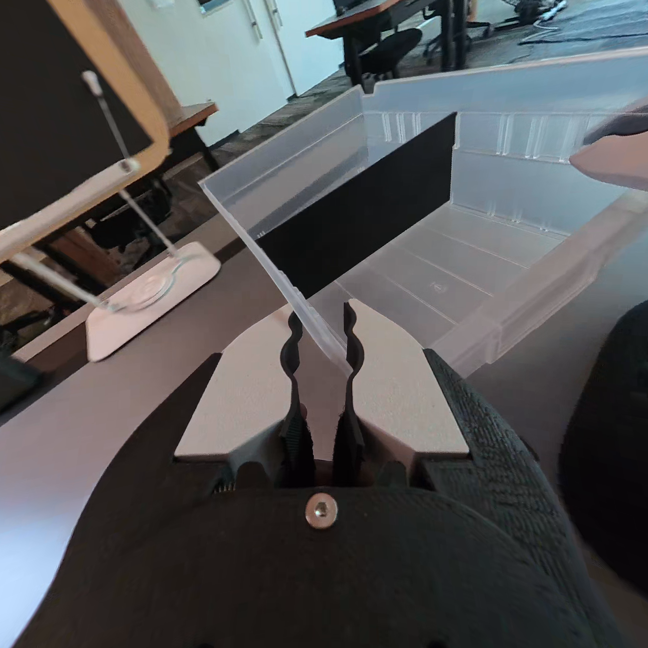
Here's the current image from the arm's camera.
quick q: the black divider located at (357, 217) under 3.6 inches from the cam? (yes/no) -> no
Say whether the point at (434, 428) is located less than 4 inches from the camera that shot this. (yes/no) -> yes
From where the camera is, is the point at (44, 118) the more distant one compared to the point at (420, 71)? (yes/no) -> no
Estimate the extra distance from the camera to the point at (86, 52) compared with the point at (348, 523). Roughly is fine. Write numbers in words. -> ten inches
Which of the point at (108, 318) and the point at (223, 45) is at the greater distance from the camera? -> the point at (223, 45)
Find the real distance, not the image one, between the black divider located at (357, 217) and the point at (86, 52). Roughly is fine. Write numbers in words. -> fourteen inches
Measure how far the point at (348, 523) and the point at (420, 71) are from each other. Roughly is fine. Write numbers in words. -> one hundred sixty-five inches
